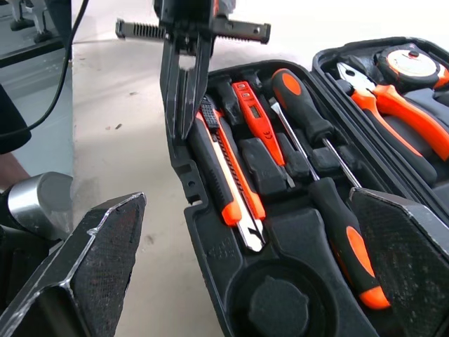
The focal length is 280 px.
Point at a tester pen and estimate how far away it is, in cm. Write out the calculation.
Position in the image: (253, 119)
Edges: (250, 128), (269, 119)
Size in the image = sqrt((269 - 250)**2 + (128 - 119)**2) = 21 px
Physical size ~ 1.8 cm
Depth = focal length * physical size / size in the image = 280 * 1.8 / 21 = 24.0 cm
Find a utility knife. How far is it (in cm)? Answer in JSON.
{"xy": [228, 183], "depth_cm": 19.3}
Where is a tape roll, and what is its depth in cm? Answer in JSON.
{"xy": [412, 64], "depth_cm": 25.5}
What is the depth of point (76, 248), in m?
0.063
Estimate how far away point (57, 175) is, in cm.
35.5
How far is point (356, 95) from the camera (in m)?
0.236
